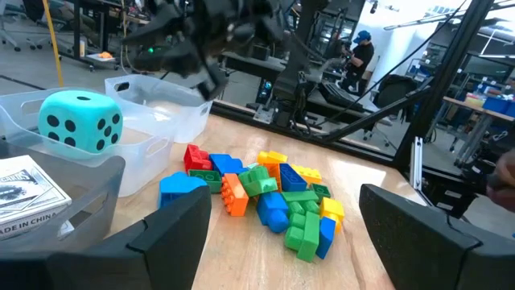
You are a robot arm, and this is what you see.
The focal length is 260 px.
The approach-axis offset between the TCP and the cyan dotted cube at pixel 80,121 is 24.5 cm.
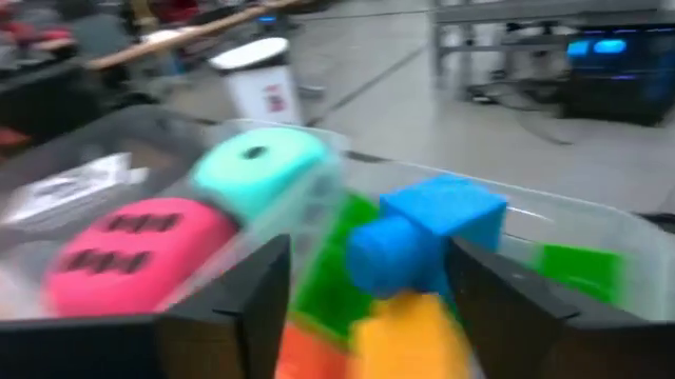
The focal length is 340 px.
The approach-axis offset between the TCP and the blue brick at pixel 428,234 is 0.7 cm.
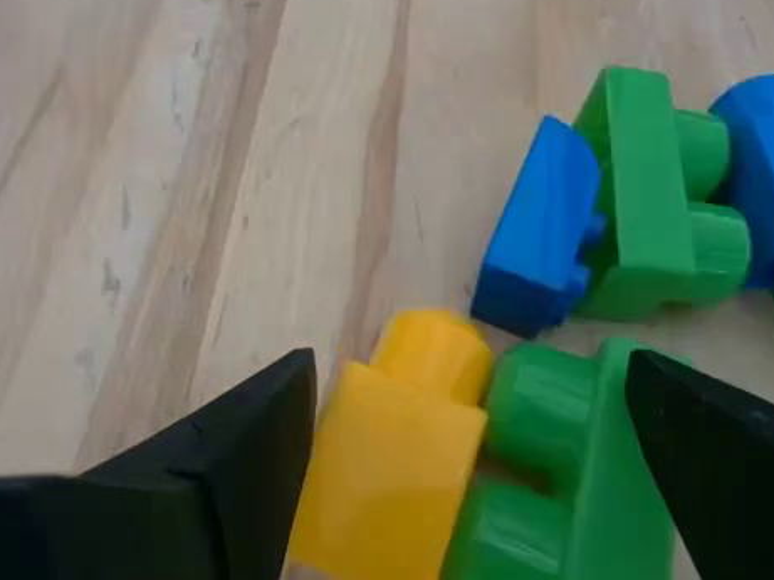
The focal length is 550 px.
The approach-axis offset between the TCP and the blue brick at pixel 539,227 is 1.6 cm.
